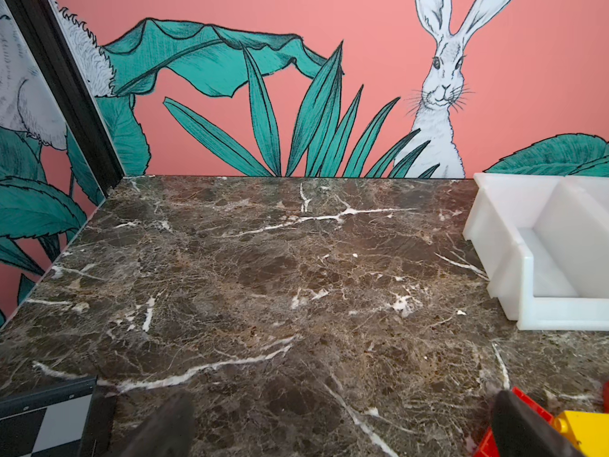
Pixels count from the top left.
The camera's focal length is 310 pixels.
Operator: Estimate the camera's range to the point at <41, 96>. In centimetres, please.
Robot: 44.5
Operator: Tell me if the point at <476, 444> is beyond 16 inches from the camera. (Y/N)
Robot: N.
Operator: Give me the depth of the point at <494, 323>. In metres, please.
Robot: 0.302
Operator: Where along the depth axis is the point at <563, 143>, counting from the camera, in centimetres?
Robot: 49.4
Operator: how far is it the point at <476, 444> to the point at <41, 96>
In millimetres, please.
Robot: 613
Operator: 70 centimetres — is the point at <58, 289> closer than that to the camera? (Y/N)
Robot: Y.
